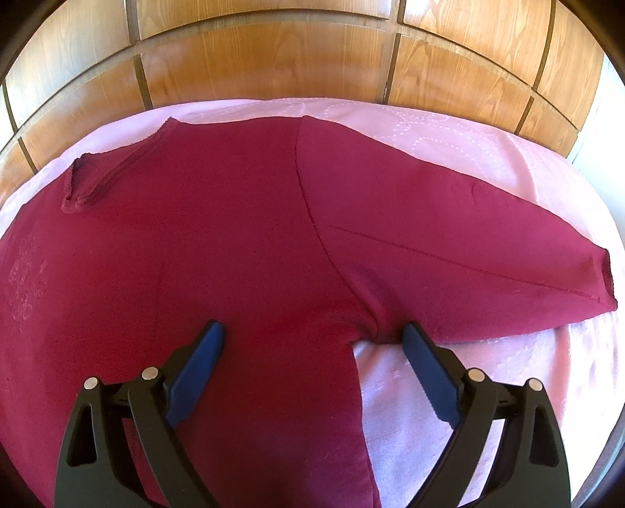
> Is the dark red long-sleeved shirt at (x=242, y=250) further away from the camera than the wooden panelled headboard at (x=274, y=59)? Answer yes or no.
no
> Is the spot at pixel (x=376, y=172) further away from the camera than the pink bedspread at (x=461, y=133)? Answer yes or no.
no
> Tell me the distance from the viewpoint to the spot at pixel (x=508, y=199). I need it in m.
~0.176 m
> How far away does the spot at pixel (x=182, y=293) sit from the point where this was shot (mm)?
~120 mm
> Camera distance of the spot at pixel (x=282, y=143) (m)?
~0.177 m
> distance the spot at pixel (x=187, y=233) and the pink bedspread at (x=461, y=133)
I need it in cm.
~36.7 cm
